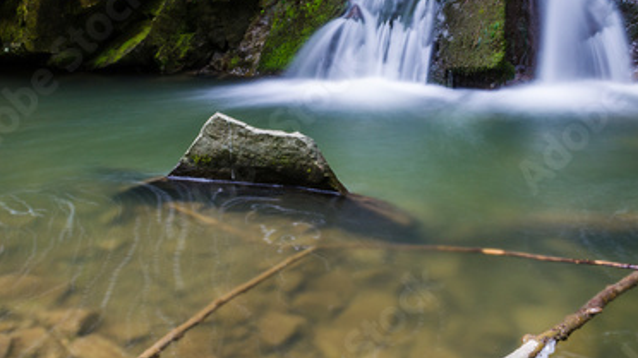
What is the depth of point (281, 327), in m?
2.086
